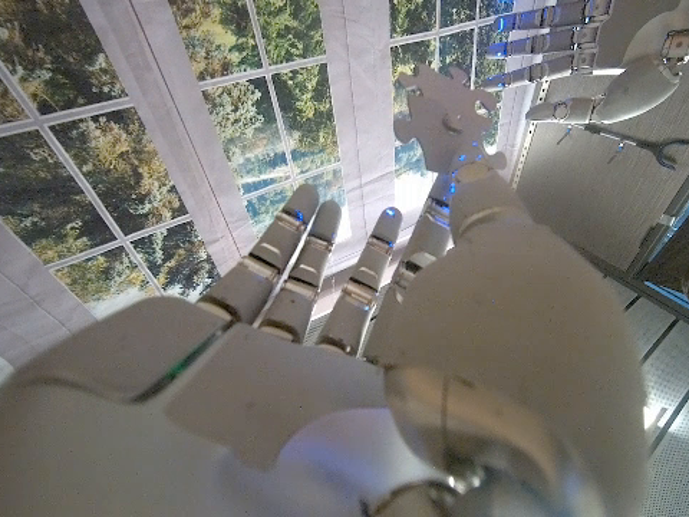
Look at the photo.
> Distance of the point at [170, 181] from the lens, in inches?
24.2
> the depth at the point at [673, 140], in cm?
139.4
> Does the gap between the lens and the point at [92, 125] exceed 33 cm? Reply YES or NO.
YES
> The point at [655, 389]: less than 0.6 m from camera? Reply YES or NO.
NO
